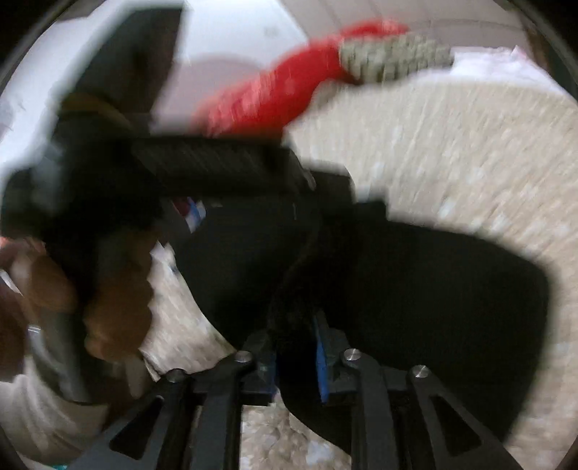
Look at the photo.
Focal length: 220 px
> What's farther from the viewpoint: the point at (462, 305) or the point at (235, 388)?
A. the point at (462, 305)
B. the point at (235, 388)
A
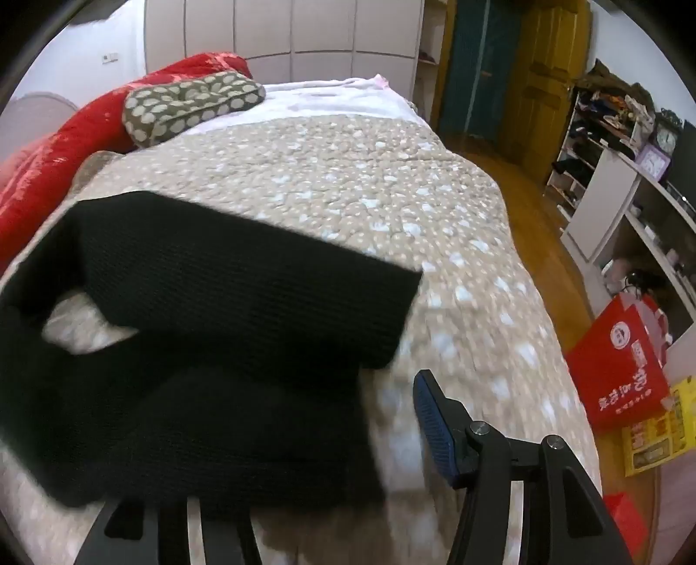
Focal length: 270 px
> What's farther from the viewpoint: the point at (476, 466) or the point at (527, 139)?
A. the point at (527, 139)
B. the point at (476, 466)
A
